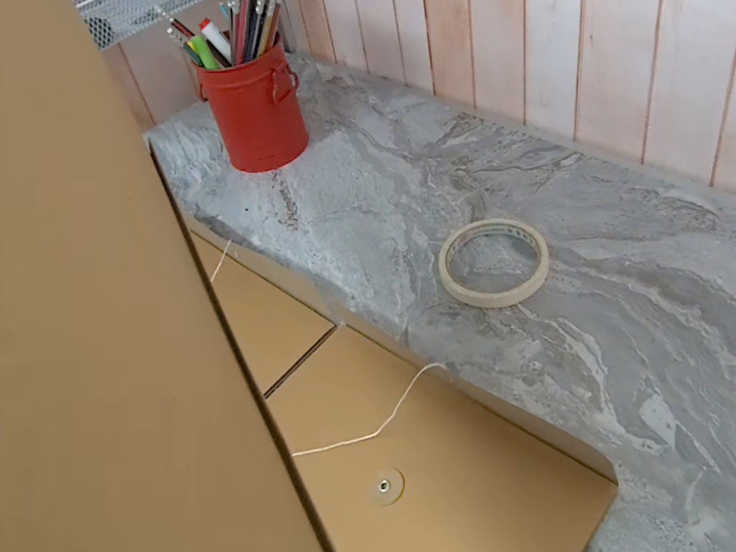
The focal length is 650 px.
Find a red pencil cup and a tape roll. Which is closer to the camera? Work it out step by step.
Red pencil cup: pixel (252, 101), depth: about 65.8 cm
Tape roll: pixel (498, 226), depth: about 57.8 cm
Depths: 57.8 < 65.8
Answer: tape roll
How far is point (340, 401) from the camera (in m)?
0.47
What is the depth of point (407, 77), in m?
0.85
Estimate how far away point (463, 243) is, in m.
0.57
